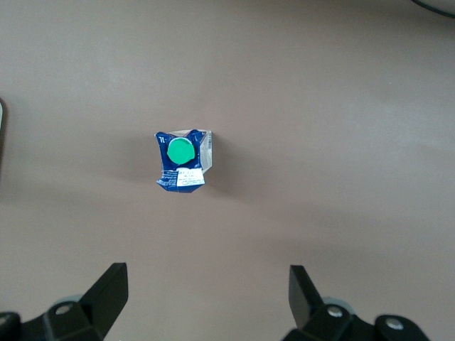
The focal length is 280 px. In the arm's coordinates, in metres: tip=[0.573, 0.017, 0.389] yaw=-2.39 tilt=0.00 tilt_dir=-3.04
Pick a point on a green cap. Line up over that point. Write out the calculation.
Green cap: at (180, 149)
Spot straight below the gripper: (221, 178)
Gap right in the image ≈ -0.048 m
Gap up in the image ≈ 0.066 m
Image right, in the arm's axes = (cos(yaw), sin(yaw)) = (cos(-2.39), sin(-2.39)) = (-0.731, -0.683)
Image up, in the arm's axes = (-sin(yaw), cos(yaw)) = (0.683, -0.731)
Move = gap right × image right + gap up × image up = -0.048 × (-0.731, -0.683) + 0.066 × (0.683, -0.731) = (0.080, -0.015) m
New position = tip + move = (0.573, 0.017) + (0.080, -0.015) = (0.653, 0.002) m
Length of the move = √(0.080² + (-0.015)²) = 0.081 m
Lined up before moving (within 0.02 m)? 0.081 ≥ 0.02, so no
